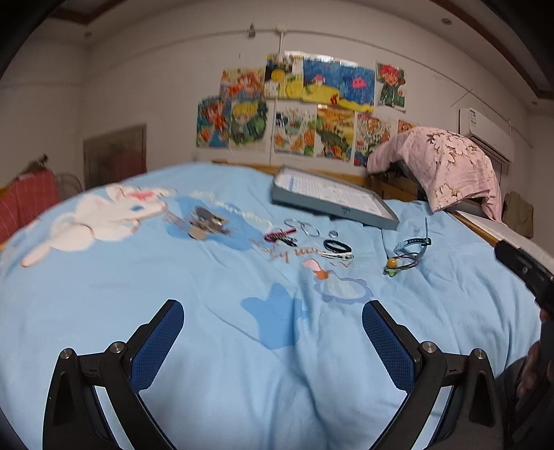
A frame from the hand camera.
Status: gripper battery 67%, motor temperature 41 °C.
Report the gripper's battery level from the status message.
The gripper battery is at 67%.
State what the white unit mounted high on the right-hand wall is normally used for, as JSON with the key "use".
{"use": "cooling the air in a room"}
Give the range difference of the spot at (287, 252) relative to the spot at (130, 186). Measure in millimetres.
-106 millimetres
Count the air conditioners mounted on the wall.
There is one air conditioner on the wall.
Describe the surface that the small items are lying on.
They are lying on a light blue cloth with printed pictures on it.
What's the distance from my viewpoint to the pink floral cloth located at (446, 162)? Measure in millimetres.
547 millimetres
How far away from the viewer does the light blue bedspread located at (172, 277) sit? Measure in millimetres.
225 millimetres
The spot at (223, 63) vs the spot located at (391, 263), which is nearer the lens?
the spot located at (391, 263)
